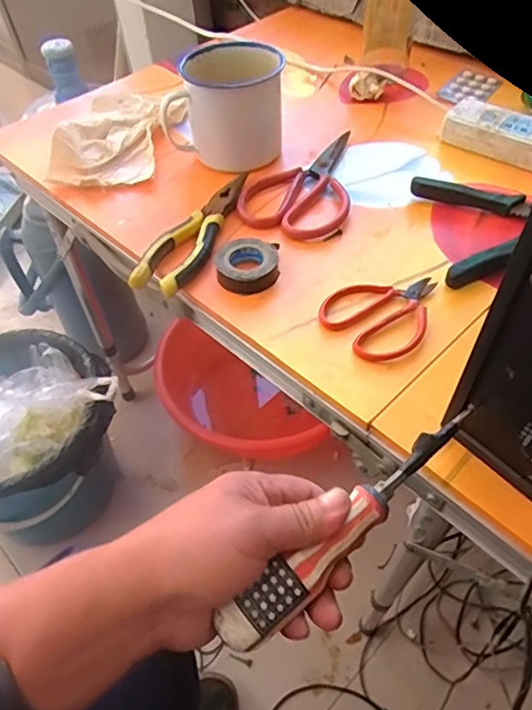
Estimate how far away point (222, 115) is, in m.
0.543
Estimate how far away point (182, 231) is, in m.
0.509
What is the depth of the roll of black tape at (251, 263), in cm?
48.3
